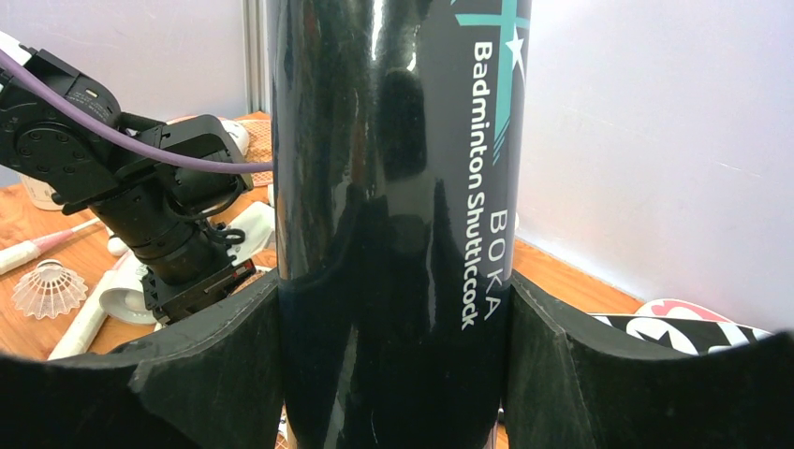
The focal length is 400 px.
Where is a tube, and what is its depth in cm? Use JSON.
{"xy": [398, 70], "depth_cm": 7.8}
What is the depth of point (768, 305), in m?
0.570
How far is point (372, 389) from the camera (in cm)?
9.3
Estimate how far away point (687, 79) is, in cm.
51.5
